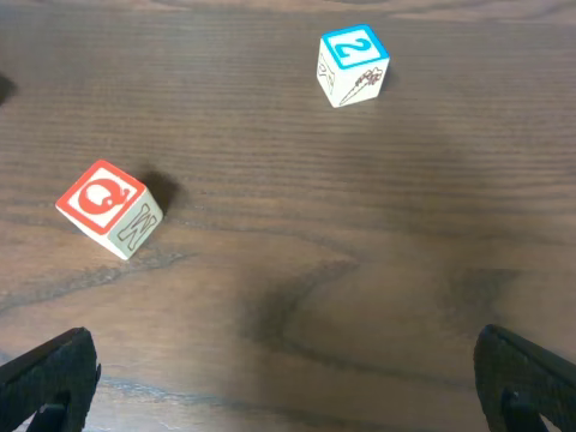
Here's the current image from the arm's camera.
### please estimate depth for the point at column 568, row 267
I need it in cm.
19.2 cm.

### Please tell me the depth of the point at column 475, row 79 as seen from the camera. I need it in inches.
9.6 in.

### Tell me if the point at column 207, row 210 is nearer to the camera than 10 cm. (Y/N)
N.

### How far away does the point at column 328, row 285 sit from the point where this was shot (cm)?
18.6 cm.

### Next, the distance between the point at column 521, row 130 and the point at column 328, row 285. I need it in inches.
5.8 in.

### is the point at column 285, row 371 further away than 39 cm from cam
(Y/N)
N.

